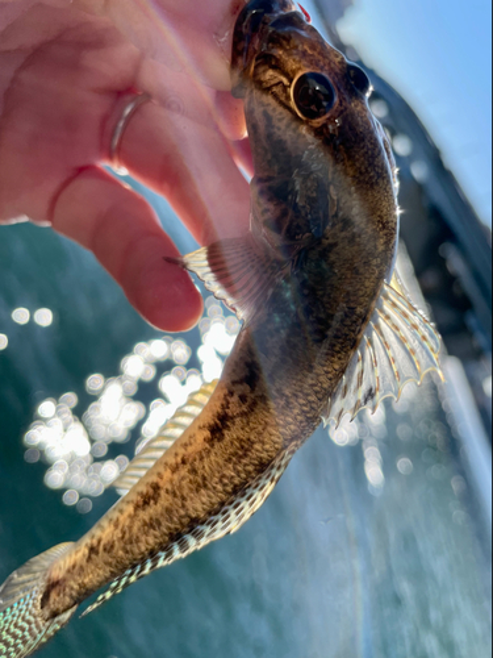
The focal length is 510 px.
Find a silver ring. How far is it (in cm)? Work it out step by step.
Pixel: (122, 128)
Endpoints: (112, 167), (137, 94)
Apparent span = sqrt((137 - 112)^2 + (167 - 94)^2) = 77 px
Actual span ≈ 1.9 cm
Distance = focal length * actual span / apparent span = 510 * 1.9 / 77 = 12.6 cm
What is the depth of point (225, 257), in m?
0.100
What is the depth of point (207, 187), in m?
0.119
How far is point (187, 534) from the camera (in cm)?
9.1
